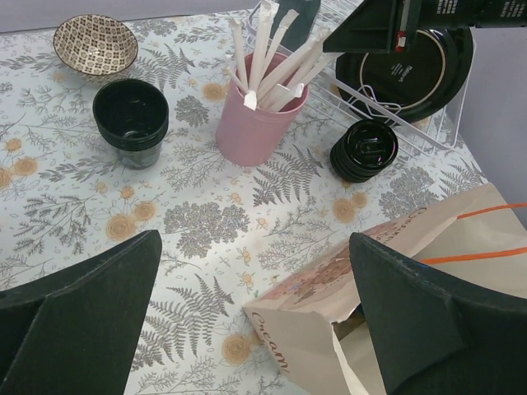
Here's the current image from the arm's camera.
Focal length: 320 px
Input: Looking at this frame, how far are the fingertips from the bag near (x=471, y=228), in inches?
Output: 11.7 inches
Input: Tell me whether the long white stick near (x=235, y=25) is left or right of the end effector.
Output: left
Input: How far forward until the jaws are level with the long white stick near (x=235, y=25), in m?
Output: 0.317 meters
